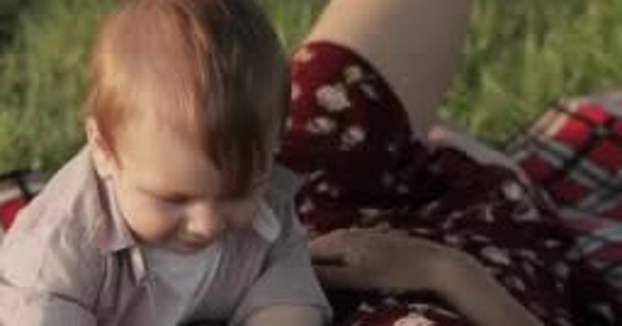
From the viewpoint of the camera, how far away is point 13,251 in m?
2.57

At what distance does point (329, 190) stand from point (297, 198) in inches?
2.1

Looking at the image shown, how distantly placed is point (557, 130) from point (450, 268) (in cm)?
131

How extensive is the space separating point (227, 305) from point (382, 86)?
750 mm

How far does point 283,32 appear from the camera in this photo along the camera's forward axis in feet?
14.4

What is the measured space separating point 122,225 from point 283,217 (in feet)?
0.81

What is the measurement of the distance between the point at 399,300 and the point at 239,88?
51cm

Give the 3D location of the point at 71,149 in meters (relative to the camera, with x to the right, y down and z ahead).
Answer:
(-0.47, -0.03, 4.01)

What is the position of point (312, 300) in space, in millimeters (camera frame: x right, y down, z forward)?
(2, 174, 2589)

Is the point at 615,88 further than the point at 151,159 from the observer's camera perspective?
Yes

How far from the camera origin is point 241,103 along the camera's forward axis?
234 centimetres

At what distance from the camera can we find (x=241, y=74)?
2.34m

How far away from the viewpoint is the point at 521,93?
428cm

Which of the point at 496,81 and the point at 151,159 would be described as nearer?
the point at 151,159

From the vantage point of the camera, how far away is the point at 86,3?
4718mm

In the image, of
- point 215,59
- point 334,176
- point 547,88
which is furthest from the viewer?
point 547,88

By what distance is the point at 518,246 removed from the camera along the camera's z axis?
3.16 m

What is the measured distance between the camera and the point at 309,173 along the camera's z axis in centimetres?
320

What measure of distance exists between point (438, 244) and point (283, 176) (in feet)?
1.06

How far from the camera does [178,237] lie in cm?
249

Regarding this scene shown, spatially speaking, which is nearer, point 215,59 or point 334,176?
point 215,59

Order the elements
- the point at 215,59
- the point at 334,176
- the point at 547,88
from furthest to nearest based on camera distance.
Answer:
the point at 547,88, the point at 334,176, the point at 215,59

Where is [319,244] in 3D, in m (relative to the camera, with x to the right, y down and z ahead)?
(0.01, 0.11, 2.88)
